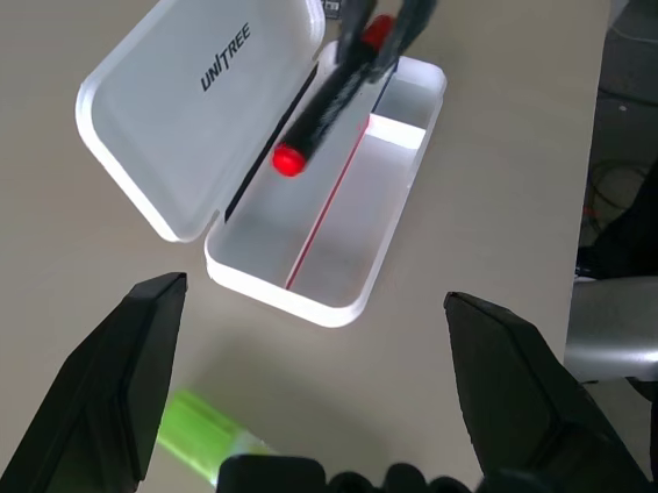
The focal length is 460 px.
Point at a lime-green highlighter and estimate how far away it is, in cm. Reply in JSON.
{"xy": [197, 433], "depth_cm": 18.8}
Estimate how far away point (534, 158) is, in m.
0.29
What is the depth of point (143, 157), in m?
0.20
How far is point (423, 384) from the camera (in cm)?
21.5
